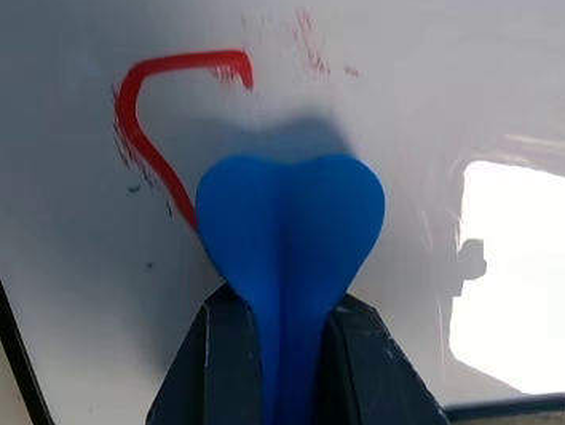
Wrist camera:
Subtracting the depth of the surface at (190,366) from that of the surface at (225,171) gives 2.2 cm.
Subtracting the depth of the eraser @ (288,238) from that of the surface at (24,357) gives 2.6 cm.
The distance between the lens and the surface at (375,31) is 12.3 cm.
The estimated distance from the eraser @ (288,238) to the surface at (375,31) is 4.4 cm.
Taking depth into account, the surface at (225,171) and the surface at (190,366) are 3.7 cm apart.
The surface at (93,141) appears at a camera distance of 12.3 cm.
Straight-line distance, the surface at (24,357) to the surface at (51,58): 6.6 cm.
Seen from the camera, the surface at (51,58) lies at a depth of 11.6 cm.
